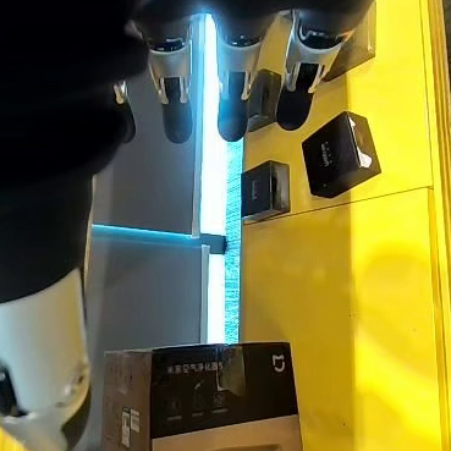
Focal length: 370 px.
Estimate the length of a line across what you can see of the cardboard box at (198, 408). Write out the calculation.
Physical size: about 31.5 cm
Opposite edges: (104, 408), (296, 408)
Size in the image = 296 - 104 = 192 px
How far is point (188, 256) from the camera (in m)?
1.046
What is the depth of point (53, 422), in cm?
9.0
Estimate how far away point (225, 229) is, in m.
1.113
